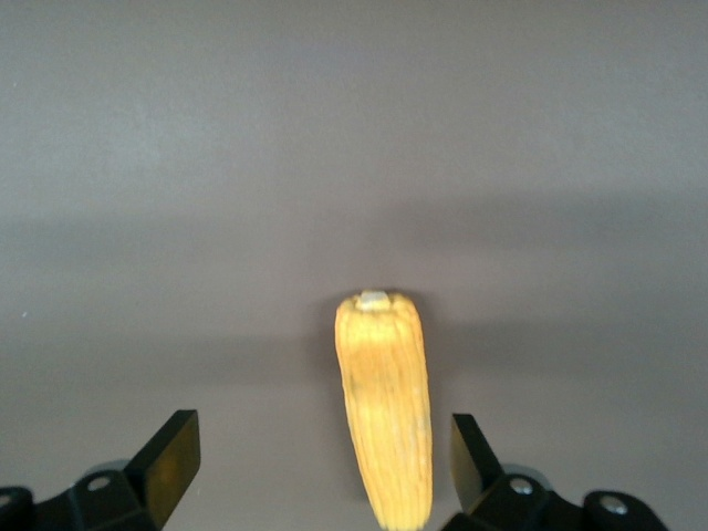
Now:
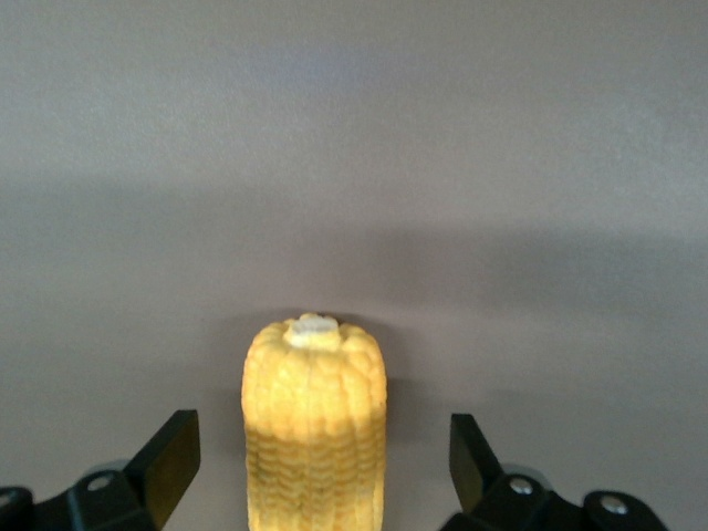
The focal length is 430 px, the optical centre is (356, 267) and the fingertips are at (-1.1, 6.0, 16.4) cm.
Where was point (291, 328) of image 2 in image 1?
[359, 300]
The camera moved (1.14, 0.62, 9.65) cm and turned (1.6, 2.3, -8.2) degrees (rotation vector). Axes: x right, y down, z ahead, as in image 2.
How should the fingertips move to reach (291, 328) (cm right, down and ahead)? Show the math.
Match in image 1: (359, 300)
Lens distortion: small
Without the rotation = (359, 300) rotated by (-1.6, -2.3, 8.2) degrees = (336, 311)
Disparity in x = 336 - 291 = 45 px
Pixels from centre = 336 - 356 = -20 px
Depth = (focal length * move right - pixels from centre * move ahead) / disparity = (430 * 1.14 - (-20) * 9.65) / 45 = (490.2 - (-193)) / 45 = 683.2 / 45 = 15.2 cm
Right of the camera = (x - centre x) * depth / focal length = (291 - 356) * 15.2 / 430 = -2.3 cm
Down from the camera = (y - centre y) * depth / focal length = (328 - 267) * 15.2 / 430 = 2.2 cm
From the fingertips = (right, down, depth) - fingertips = (-2.3, 2.2, 15.2) - (-1.1, 6.0, 16.4) = (-1.2, -3.8, -1.2) cm
Is that point where the fingertips would close? no
